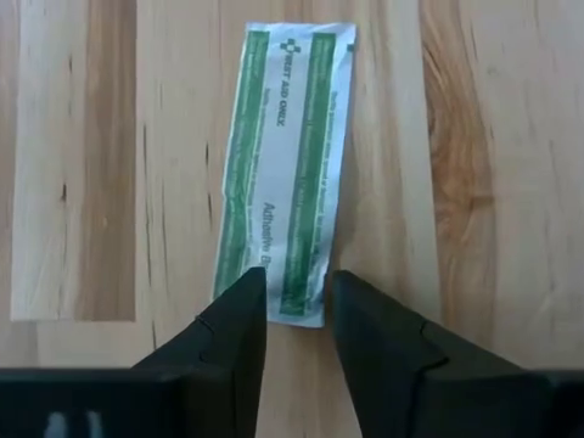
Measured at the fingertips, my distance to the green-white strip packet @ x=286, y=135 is 4.5 centimeters.
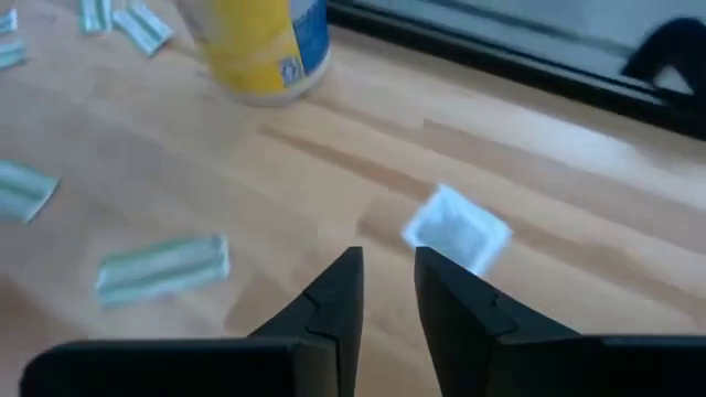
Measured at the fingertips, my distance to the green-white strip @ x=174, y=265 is 19.0 centimeters.
